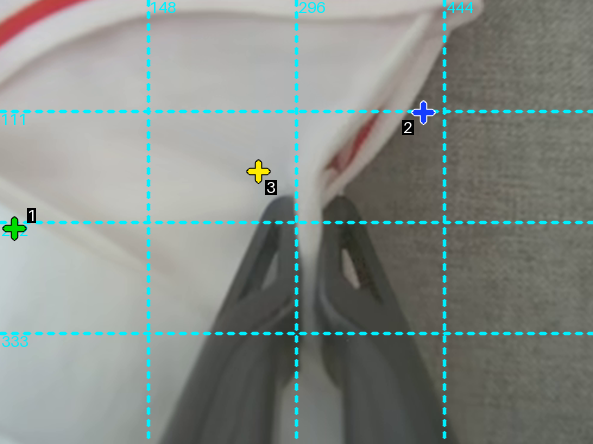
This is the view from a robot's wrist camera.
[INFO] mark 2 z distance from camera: 0.099 metres.
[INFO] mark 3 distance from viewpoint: 0.096 metres.
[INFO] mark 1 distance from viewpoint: 0.091 metres.
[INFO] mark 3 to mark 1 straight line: 0.038 metres.
